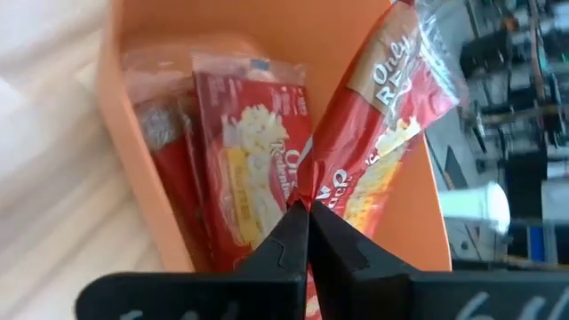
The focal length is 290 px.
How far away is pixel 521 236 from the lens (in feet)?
11.497

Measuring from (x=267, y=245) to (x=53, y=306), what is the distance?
0.156m

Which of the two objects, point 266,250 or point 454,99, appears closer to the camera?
point 266,250

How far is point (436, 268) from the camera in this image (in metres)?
0.225

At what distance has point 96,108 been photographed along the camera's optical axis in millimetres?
175

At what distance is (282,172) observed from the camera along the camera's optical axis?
6.48 inches

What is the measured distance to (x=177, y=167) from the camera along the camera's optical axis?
6.86 inches

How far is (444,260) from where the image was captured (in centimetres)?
22.2

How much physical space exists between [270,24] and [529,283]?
0.789ft

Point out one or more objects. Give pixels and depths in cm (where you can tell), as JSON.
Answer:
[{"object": "tub", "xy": [124, 160]}, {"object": "red popcorn bag", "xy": [382, 133], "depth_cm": 12.0}]

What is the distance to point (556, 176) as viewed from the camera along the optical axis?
3.659 m

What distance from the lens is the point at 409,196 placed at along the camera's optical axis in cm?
22.9

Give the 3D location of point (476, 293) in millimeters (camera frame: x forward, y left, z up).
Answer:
(35, -24, -16)

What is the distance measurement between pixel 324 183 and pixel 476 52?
4.399 metres

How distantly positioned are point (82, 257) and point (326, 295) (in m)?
0.154

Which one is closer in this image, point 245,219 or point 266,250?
point 266,250

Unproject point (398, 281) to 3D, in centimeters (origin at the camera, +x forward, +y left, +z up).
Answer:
(4.1, -1.7, -1.7)

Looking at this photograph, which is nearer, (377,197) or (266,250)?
(266,250)
